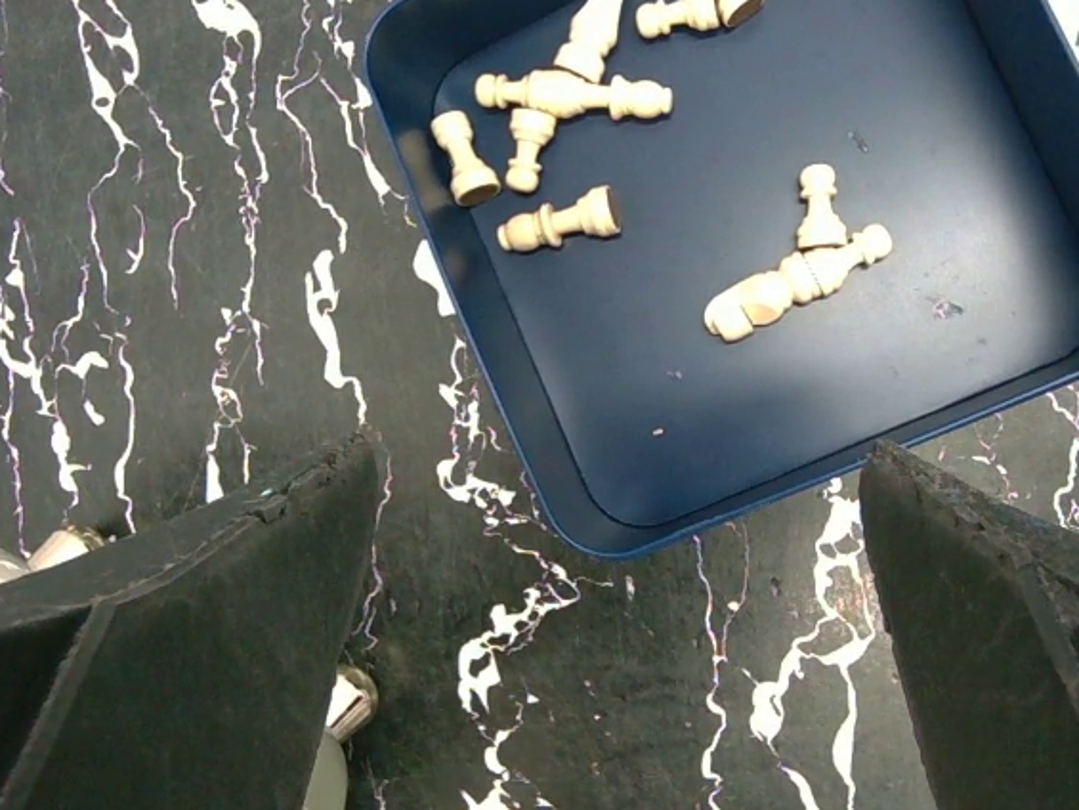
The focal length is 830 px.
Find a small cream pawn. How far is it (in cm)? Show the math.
Pixel: (539, 228)
Opposite edges: (499, 244), (616, 208)
Size in pixels = sqrt((616 - 499)^2 + (244 - 208)^2) = 122 px
Actual size: about 4.4 cm
Distance = focal length * actual size / size in pixels = 830 * 4.4 / 122 = 29.9 cm
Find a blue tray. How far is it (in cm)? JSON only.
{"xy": [894, 75], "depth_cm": 27.5}
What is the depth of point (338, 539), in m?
0.128
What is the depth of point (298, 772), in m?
0.114
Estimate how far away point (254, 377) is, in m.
0.322
